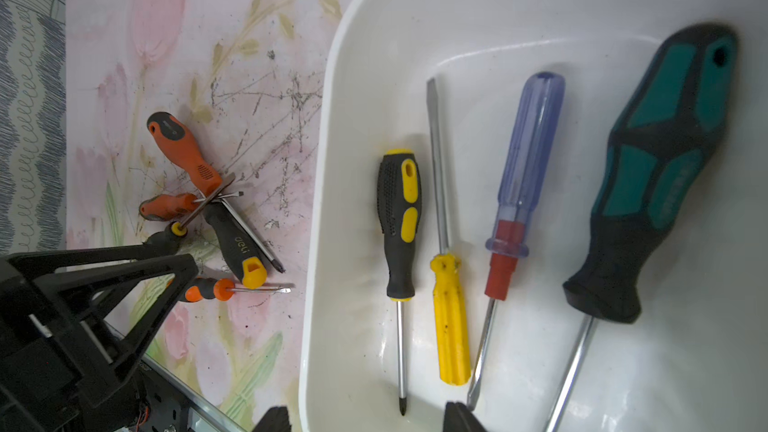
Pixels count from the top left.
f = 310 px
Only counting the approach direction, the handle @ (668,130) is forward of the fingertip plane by 5.6 cm.
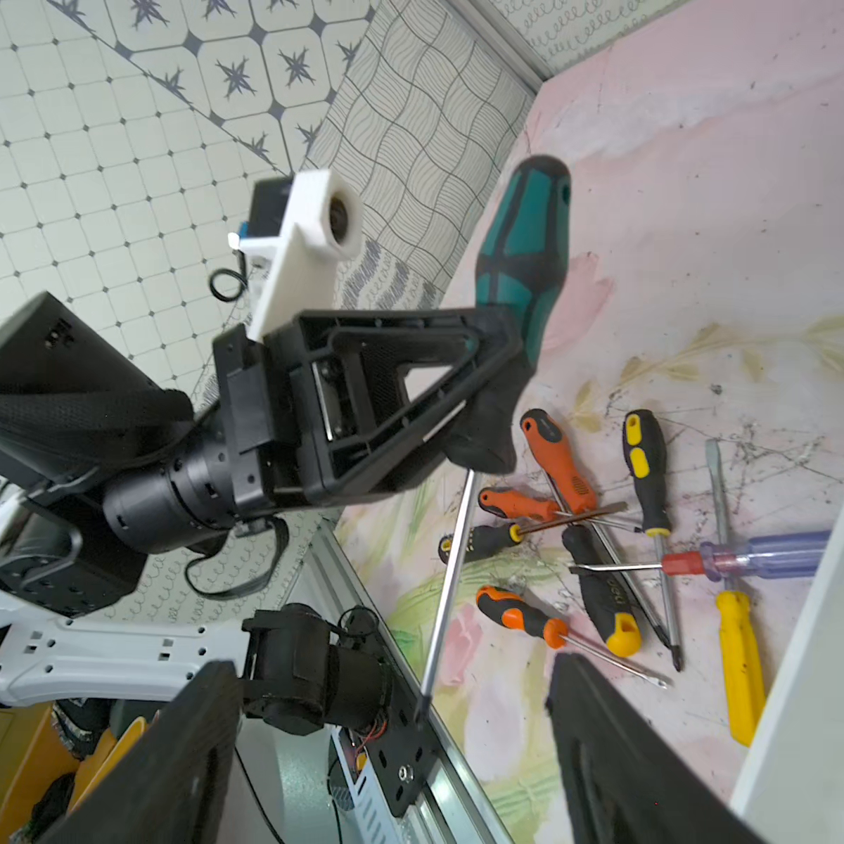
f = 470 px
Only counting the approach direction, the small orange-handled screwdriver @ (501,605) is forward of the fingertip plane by 21.2 cm.
